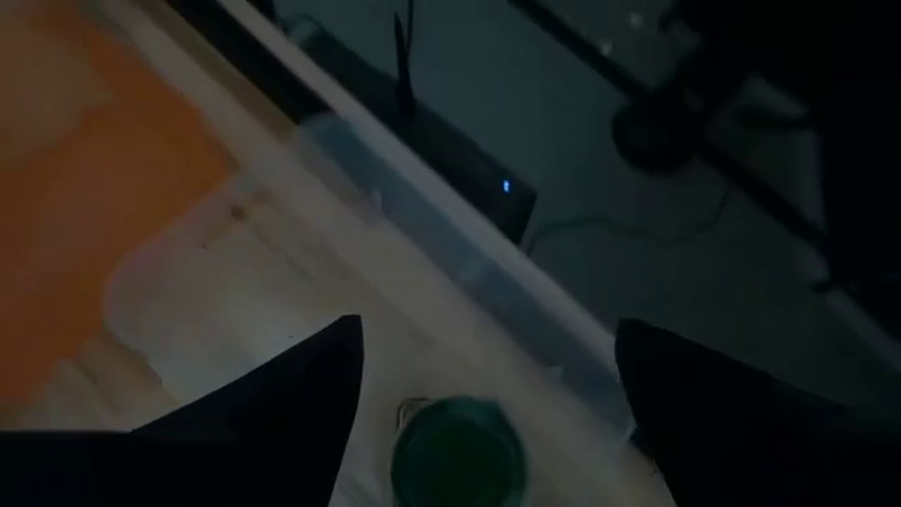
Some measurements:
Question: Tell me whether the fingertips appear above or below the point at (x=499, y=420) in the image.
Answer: The fingertips appear above the point at (x=499, y=420) in the image.

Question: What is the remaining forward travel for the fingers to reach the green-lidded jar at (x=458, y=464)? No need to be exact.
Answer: Looks like 0.02 meters.

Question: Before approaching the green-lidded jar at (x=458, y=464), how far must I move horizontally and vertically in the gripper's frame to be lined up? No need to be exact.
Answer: You'd move 0.01 meters left and 0.06 meters down.

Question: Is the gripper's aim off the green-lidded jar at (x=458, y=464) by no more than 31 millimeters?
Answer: no

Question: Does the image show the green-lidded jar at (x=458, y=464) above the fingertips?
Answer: No.

